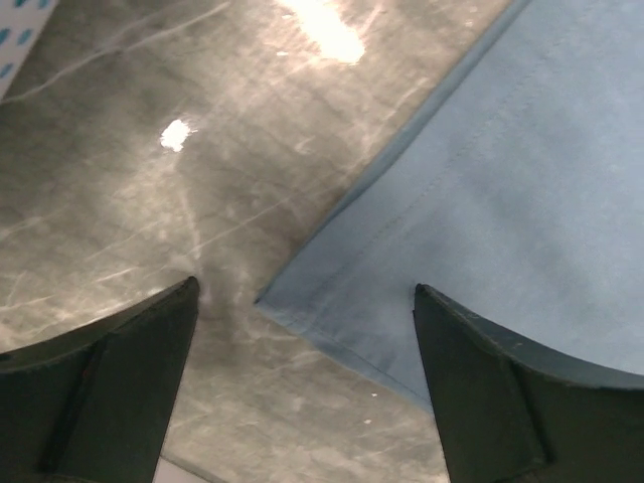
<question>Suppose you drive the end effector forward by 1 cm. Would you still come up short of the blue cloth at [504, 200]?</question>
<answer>Yes.</answer>
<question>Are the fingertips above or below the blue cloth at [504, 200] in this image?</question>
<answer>The fingertips appear below the blue cloth at [504, 200] in the image.</answer>
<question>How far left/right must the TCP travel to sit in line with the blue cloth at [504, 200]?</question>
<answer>Approximately 7.4 cm right.</answer>
